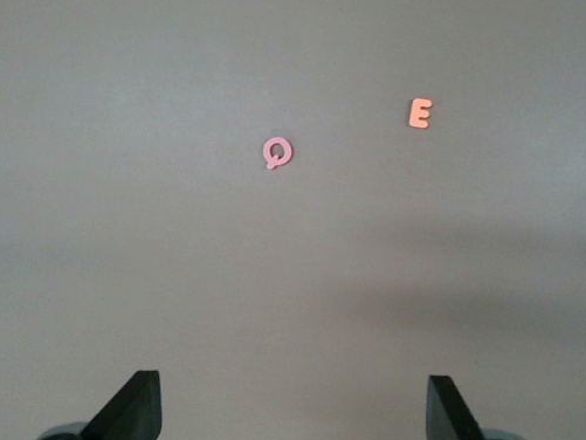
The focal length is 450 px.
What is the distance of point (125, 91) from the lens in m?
0.549

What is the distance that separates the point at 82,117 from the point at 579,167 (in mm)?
586

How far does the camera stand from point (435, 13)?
500 millimetres

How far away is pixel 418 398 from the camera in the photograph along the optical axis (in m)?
0.546

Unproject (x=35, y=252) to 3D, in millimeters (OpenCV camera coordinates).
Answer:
(-320, 40, 583)

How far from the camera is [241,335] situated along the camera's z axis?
56.3cm

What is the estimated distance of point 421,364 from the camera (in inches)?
21.31

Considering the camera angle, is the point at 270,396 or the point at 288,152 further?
the point at 270,396

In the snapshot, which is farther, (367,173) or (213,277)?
(213,277)

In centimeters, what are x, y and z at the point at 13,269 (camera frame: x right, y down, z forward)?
(-35.0, 6.3, 58.9)

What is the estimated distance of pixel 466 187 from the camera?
51.4 cm

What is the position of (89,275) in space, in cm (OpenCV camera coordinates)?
(-25.2, 6.9, 57.8)

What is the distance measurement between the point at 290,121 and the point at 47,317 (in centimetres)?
39.4

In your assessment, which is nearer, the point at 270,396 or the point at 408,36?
the point at 408,36

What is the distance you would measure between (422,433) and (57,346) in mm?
475

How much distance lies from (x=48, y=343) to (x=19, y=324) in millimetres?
44

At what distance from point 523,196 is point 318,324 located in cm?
28.5

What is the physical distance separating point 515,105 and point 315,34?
0.242 metres

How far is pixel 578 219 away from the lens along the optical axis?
503 millimetres

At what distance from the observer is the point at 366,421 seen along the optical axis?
0.557 metres

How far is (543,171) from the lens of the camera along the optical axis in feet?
1.649
